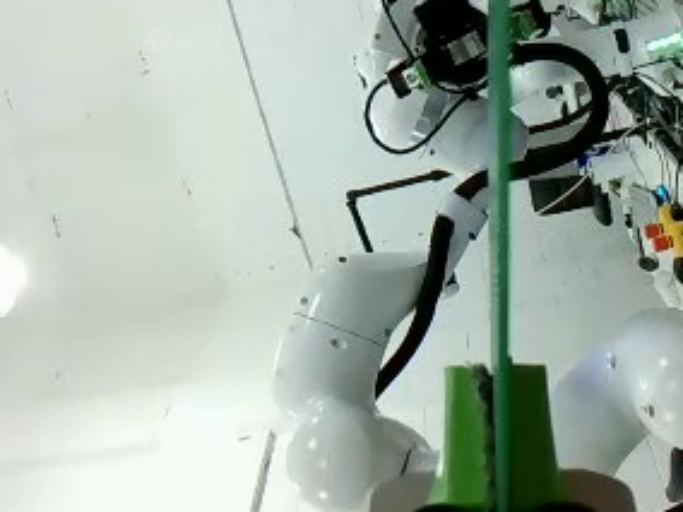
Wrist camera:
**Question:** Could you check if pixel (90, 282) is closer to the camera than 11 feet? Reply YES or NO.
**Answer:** NO.

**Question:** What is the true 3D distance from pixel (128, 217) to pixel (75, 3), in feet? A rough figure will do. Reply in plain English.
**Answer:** About 5 feet apart.

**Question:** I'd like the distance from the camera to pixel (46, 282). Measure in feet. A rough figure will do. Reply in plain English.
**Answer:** It's about 19 feet away.

